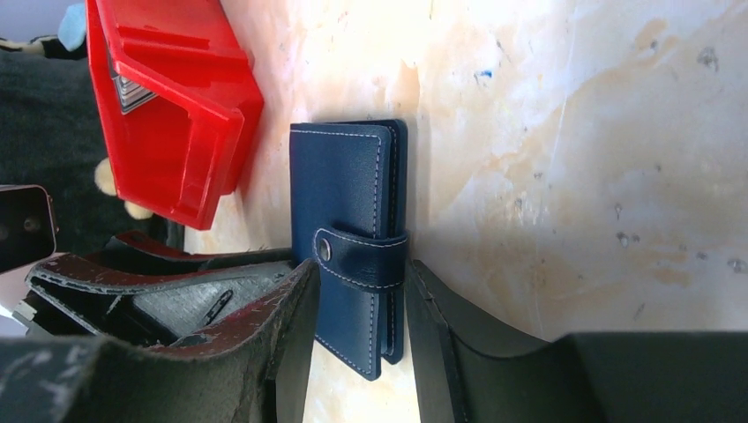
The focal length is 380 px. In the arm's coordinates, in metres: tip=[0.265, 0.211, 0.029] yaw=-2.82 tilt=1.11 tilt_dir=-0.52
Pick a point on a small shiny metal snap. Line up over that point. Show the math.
Small shiny metal snap: pixel (323, 246)
Spot straight below the gripper: (364, 266)
Gap right in the picture ≈ -0.022 m
Gap up in the picture ≈ 0.005 m
Picture right, in the arm's axes = (cos(yaw), sin(yaw)) = (cos(-2.82), sin(-2.82)) = (-0.949, -0.316)
Picture up, in the arm's axes = (-sin(yaw), cos(yaw)) = (0.316, -0.949)
Move = gap right × picture right + gap up × picture up = -0.022 × (-0.949, -0.316) + 0.005 × (0.316, -0.949) = (0.022, 0.002) m
New position = tip + move = (0.265, 0.211) + (0.022, 0.002) = (0.287, 0.213) m
Distance to move = √(0.022² + 0.002²) = 0.022 m
Lined up before the move (within 0.02 m)? 0.022 ≥ 0.02, so no
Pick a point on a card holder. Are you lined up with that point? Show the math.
Card holder: pixel (349, 154)
Spot straight below the gripper: (364, 266)
Gap right in the picture ≈ -0.010 m
Gap up in the picture ≈ 0.043 m
Picture right, in the arm's axes = (cos(yaw), sin(yaw)) = (cos(-2.82), sin(-2.82)) = (-0.949, -0.316)
Picture up, in the arm's axes = (-sin(yaw), cos(yaw)) = (0.316, -0.949)
Move = gap right × picture right + gap up × picture up = -0.010 × (-0.949, -0.316) + 0.043 × (0.316, -0.949) = (0.023, -0.038) m
New position = tip + move = (0.265, 0.211) + (0.023, -0.038) = (0.288, 0.173) m
Distance to move = √(0.023² + (-0.038)²) = 0.044 m
Lined up (within 0.02 m)? 0.044 ≥ 0.02, so no
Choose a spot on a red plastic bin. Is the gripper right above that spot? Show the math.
Red plastic bin: pixel (162, 43)
Spot straight below the gripper: (364, 266)
Gap right in the picture ≈ -0.137 m
Gap up in the picture ≈ 0.107 m
Picture right, in the arm's axes = (cos(yaw), sin(yaw)) = (cos(-2.82), sin(-2.82)) = (-0.949, -0.316)
Picture up, in the arm's axes = (-sin(yaw), cos(yaw)) = (0.316, -0.949)
Move = gap right × picture right + gap up × picture up = -0.137 × (-0.949, -0.316) + 0.107 × (0.316, -0.949) = (0.164, -0.058) m
New position = tip + move = (0.265, 0.211) + (0.164, -0.058) = (0.429, 0.153) m
Distance to move = √(0.164² + (-0.058)²) = 0.174 m
Lined up (within 0.02 m)? 0.174 ≥ 0.02, so no
